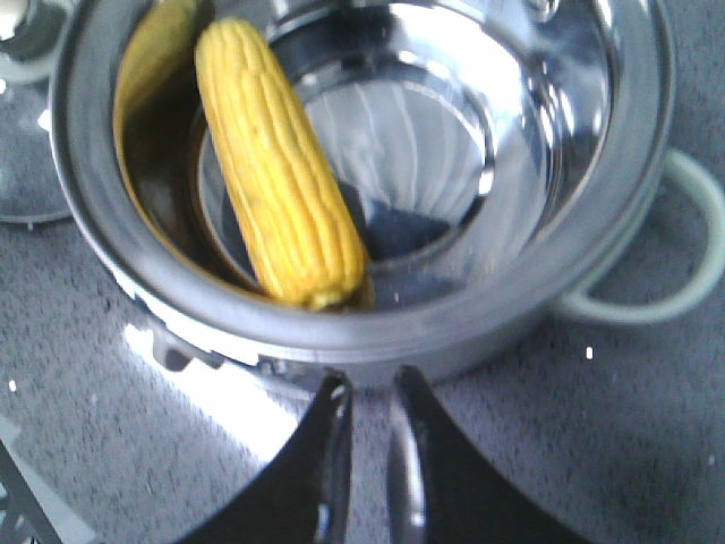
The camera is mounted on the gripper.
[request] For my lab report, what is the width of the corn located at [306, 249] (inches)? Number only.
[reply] 1.8
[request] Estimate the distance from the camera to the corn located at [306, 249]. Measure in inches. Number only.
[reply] 9.2
